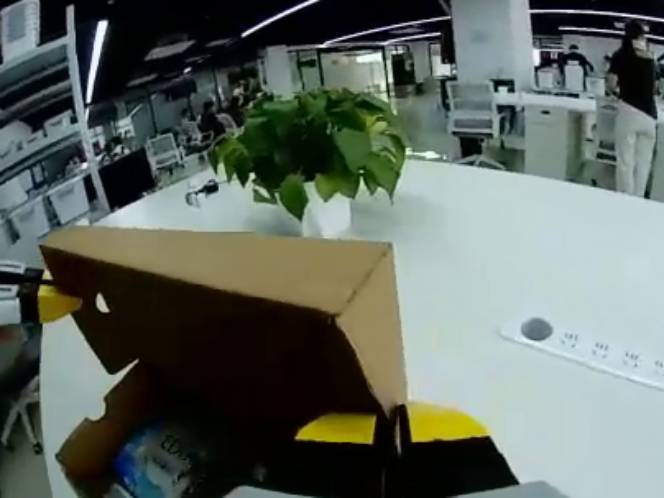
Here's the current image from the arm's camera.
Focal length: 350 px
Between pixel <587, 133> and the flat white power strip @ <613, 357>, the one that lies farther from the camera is pixel <587, 133>.
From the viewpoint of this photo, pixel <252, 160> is 23.0 inches away.
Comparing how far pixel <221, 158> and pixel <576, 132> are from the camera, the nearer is pixel <221, 158>.
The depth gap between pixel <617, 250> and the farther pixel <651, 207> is 3.6 inches.
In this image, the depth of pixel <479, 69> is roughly 175.6 inches.
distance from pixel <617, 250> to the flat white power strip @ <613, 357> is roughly 10.5 inches
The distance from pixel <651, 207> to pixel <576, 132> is 96.1 inches.
